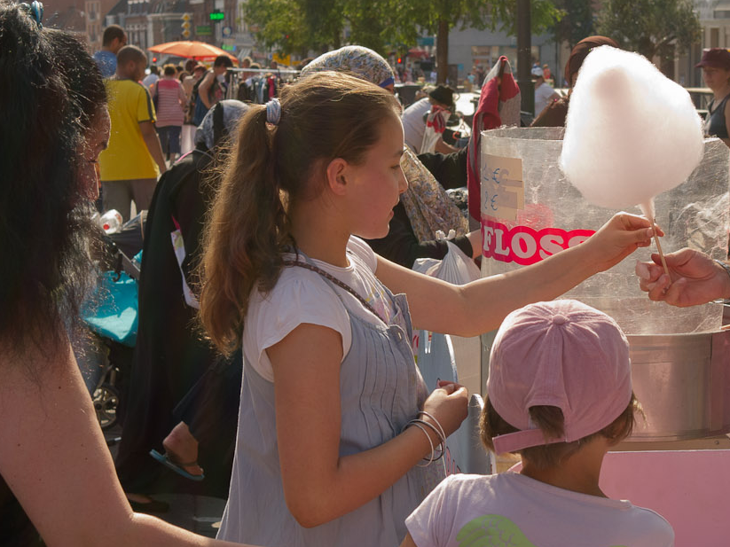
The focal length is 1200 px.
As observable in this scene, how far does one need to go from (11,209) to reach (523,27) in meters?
16.9

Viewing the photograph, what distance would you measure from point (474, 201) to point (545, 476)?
7.78ft

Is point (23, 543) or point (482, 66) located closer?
point (23, 543)

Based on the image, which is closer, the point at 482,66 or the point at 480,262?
the point at 480,262

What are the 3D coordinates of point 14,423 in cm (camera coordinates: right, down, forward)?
(-42, 18, 149)

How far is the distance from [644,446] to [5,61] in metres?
1.78

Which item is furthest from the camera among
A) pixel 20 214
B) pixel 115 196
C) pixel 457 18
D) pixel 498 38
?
pixel 498 38

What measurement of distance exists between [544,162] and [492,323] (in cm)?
74

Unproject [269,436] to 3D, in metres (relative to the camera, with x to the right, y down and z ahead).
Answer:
(-0.16, 0.27, 2.01)

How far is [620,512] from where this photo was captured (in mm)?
1732

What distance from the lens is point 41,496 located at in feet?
4.94

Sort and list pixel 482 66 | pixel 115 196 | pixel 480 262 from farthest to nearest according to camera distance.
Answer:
1. pixel 482 66
2. pixel 115 196
3. pixel 480 262

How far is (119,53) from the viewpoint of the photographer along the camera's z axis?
988 cm

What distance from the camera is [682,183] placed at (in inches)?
118

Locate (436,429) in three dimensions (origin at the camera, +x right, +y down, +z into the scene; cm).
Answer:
(12, 26, 200)

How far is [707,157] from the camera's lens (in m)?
3.10

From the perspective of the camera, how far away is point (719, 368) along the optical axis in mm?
2641

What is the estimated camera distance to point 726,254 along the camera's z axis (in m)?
3.07

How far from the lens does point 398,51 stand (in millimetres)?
41779

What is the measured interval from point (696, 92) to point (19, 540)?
18944mm

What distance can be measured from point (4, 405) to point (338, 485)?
1.88 ft

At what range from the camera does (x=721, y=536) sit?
2218 millimetres

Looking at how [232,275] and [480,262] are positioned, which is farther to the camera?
[480,262]
